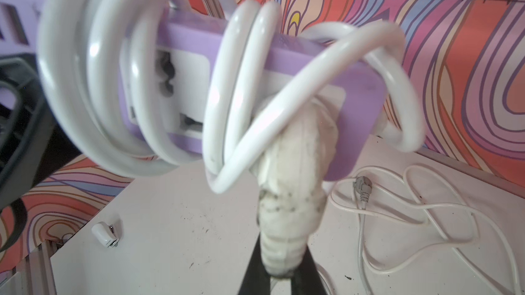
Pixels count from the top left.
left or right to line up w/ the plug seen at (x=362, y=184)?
right
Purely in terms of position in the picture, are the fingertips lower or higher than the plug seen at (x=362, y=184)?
lower
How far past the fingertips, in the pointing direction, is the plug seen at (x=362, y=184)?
0.279 m
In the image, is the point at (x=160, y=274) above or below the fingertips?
below
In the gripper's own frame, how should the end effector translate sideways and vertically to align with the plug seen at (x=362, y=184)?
right: 0.175 m and down: 0.222 m
